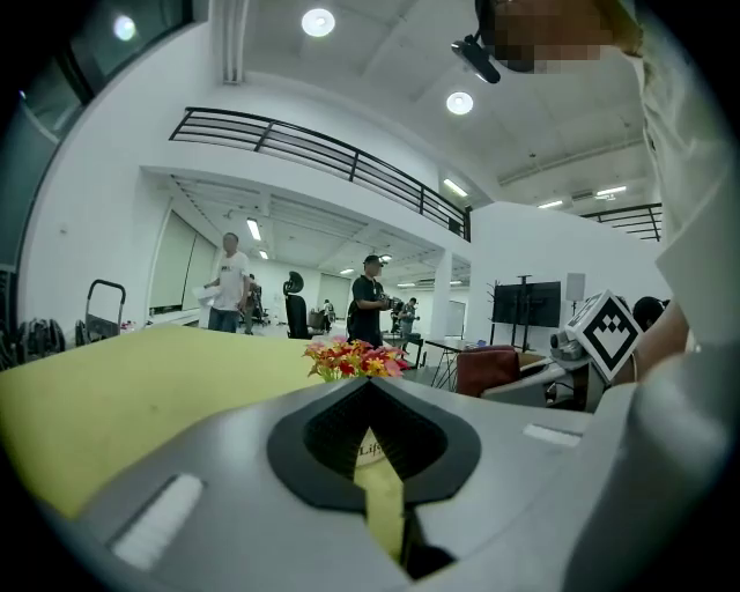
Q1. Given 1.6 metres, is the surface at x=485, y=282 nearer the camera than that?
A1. No.

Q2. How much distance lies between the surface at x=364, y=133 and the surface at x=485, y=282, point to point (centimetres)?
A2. 403.1 centimetres.

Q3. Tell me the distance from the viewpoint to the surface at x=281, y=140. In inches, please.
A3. 80.4 inches.

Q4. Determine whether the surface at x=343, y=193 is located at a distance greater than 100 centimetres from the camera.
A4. Yes.

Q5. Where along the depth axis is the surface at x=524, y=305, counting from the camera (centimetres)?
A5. 238.3 centimetres.

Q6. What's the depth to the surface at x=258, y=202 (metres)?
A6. 2.753 metres.

